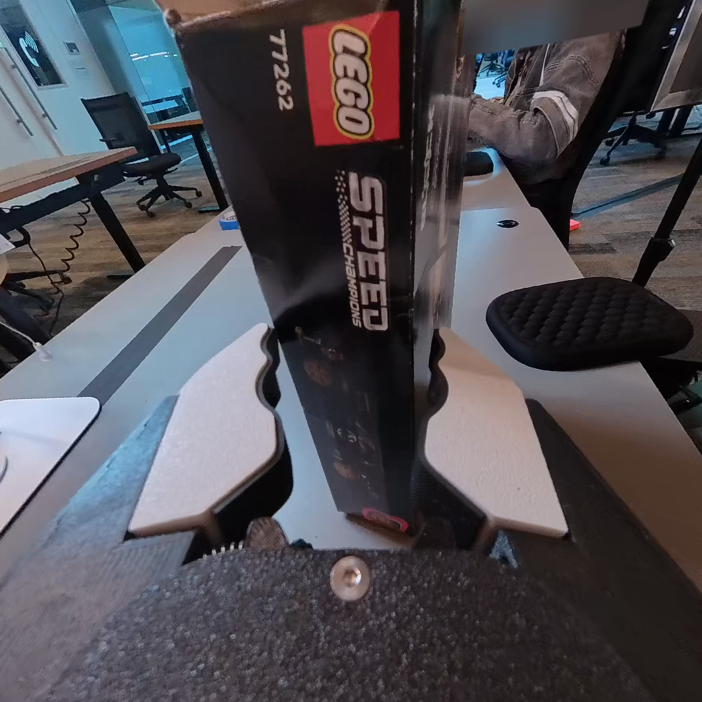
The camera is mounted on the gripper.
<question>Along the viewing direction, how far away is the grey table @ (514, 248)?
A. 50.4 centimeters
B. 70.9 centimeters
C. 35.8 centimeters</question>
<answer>A.</answer>
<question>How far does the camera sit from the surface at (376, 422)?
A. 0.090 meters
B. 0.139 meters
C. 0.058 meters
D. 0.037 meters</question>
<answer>B.</answer>
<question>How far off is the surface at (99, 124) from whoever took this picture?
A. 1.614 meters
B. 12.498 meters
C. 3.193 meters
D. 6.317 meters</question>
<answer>C.</answer>
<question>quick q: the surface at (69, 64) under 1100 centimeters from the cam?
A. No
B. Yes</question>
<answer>B.</answer>
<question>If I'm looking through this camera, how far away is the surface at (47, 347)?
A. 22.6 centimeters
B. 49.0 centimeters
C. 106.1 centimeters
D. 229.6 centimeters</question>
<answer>B.</answer>
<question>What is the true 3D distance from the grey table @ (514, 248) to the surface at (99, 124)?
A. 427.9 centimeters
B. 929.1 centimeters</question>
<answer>A.</answer>
